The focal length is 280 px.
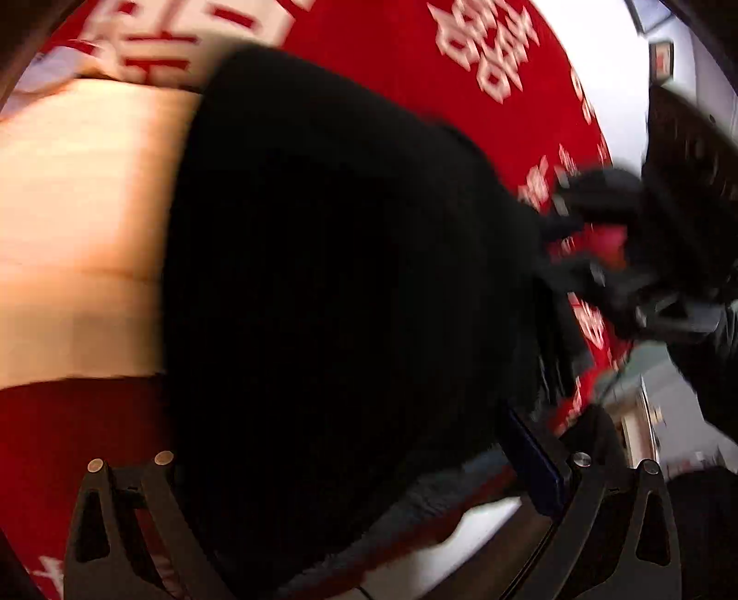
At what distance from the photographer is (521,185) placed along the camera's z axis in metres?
0.593

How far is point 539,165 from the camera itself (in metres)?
0.560

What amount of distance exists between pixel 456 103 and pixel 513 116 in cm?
15.4

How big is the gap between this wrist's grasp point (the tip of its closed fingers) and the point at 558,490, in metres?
0.093

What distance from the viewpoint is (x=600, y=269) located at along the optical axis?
0.100 meters

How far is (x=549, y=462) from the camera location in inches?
2.50

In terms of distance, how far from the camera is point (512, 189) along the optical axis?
1.960ft

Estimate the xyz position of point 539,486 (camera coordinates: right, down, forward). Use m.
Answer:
(0.052, 0.052, 0.065)

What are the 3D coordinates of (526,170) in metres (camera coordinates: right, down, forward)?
(0.382, -0.354, 0.559)

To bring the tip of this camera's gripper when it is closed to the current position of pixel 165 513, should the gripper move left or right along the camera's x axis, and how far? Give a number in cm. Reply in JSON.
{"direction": "left", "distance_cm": 4.7}

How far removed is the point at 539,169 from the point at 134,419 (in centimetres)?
83.4

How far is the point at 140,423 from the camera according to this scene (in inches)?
3.19

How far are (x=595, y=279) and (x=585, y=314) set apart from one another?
2.852 ft

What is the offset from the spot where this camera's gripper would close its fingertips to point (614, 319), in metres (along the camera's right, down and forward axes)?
(0.107, -0.033, -0.039)

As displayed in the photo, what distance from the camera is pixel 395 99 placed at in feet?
1.162

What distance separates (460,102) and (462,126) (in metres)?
0.051

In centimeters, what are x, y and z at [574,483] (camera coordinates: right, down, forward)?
(5.7, 4.7, 5.4)

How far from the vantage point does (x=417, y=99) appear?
0.361 m

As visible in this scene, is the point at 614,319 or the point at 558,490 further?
the point at 614,319

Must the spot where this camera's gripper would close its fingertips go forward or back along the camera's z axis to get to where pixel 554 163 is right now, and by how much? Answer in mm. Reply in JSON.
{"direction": "forward", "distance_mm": 447}

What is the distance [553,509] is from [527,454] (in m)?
0.024

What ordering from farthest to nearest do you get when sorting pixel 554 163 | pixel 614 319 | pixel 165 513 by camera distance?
1. pixel 554 163
2. pixel 614 319
3. pixel 165 513

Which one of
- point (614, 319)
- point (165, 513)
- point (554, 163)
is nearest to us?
point (165, 513)

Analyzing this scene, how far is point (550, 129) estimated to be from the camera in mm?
472

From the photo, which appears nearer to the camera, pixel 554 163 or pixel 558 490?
pixel 558 490

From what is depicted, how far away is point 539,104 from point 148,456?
749 millimetres
